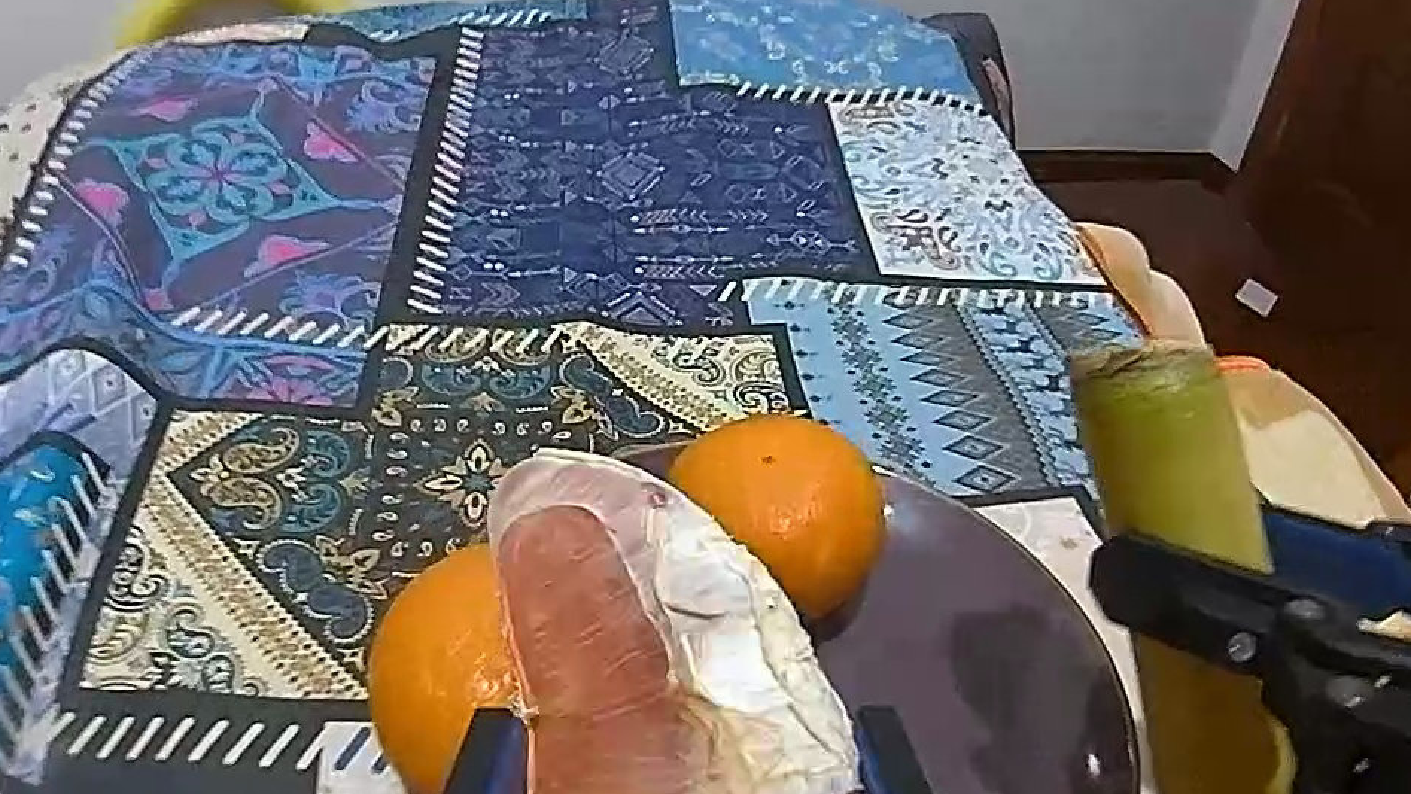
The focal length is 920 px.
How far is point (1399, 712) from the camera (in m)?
0.090
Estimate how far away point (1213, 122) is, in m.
1.832
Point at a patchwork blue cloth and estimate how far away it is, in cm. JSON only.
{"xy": [841, 45], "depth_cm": 49.9}
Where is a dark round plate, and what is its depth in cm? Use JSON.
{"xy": [1006, 691], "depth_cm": 25.0}
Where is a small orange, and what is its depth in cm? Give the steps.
Pixel: (791, 489)
Edges: (724, 424), (868, 571)
Span in pixels = √((868 − 724)² + (571 − 424)²) = 206 px
Physical span ≈ 5.7 cm
Distance = focal length × physical span ÷ span in pixels = 920 × 5.7 ÷ 206 = 25.5 cm
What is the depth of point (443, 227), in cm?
39.4
